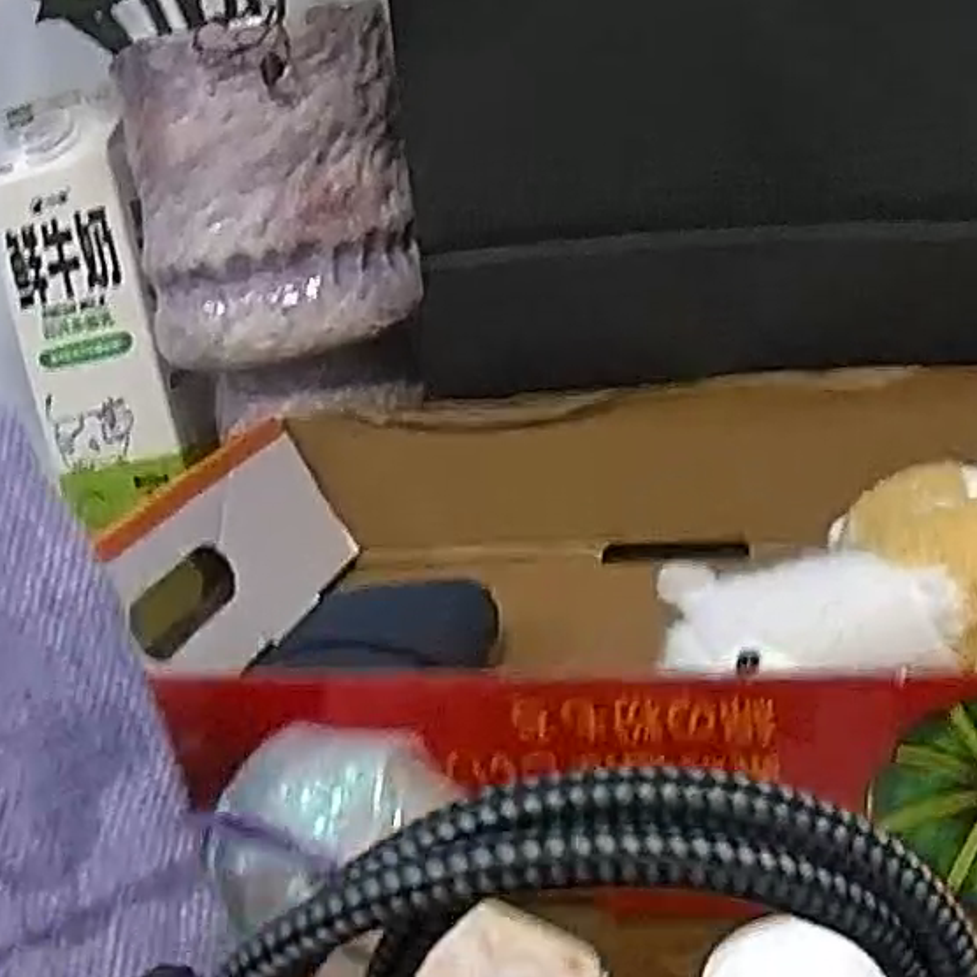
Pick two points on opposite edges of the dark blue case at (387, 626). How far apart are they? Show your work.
Physical size ≈ 7.2 cm
Opposite edges: (288, 629), (500, 624)
Size in the image = sqrt((500 - 288)^2 + (629 - 624)^2) = 212 px
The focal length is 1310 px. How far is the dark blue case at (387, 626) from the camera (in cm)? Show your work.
Depth = focal length * physical size / size in the image = 1310 * 7.2 / 212 = 44.5 cm
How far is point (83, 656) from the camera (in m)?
0.211
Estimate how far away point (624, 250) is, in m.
0.485
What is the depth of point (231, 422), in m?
0.577
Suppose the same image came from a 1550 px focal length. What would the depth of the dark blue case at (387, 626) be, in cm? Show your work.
Depth = focal length * physical size / size in the image = 1550 * 7.2 / 212 = 52.6 cm
